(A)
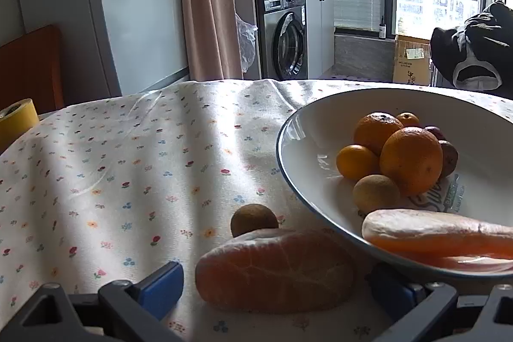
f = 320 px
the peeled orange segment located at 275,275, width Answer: 0.039 m
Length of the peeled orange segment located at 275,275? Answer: 0.073 m
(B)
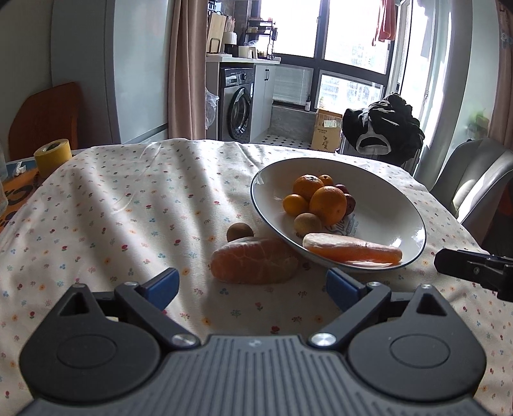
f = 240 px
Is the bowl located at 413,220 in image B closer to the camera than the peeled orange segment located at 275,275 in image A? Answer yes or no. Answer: no
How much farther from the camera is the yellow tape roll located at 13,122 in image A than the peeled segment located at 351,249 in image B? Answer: 0.125 m
